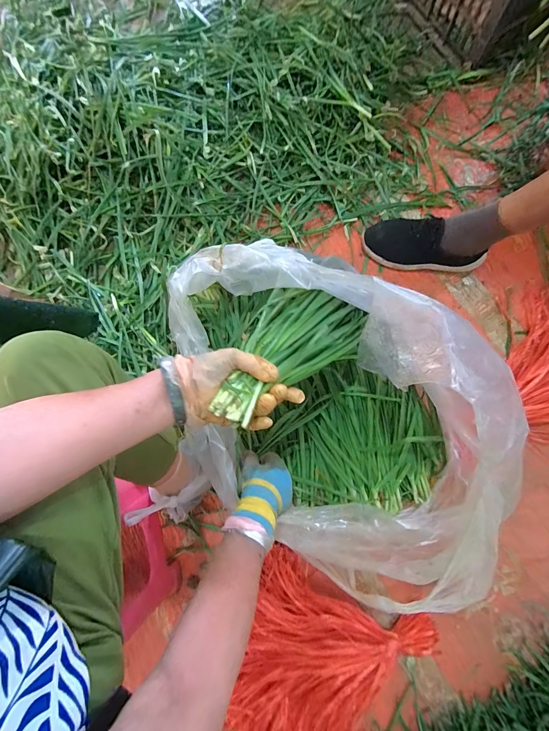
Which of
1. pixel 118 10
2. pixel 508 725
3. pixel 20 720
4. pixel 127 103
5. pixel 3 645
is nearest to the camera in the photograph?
pixel 20 720

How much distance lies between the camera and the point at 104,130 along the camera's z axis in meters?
0.719

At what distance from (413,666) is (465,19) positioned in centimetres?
136.2

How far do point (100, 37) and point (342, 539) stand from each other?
51.03 inches

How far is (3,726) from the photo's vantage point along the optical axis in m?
0.172

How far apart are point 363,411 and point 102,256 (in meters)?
0.689

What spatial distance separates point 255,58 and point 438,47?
0.458 metres

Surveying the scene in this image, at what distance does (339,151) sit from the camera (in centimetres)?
73.2

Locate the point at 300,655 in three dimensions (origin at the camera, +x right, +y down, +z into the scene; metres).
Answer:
(0.047, 0.513, 0.558)

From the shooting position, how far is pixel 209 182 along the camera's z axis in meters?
0.738

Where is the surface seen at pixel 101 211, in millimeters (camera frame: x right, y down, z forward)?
(-407, -364, 745)

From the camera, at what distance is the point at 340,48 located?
719mm

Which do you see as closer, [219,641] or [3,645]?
[3,645]

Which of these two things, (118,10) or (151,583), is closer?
(151,583)

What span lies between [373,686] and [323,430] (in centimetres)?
44.5

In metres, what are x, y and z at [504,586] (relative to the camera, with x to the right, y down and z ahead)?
(0.434, 0.417, 0.596)

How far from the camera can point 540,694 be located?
533 millimetres

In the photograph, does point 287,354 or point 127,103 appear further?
point 127,103

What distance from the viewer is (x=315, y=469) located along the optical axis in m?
0.547

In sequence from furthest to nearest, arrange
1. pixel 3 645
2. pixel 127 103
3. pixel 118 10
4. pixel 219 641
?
pixel 118 10 → pixel 127 103 → pixel 219 641 → pixel 3 645

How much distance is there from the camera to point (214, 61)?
0.775 meters

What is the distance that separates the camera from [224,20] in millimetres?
825

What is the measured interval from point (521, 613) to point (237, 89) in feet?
4.090
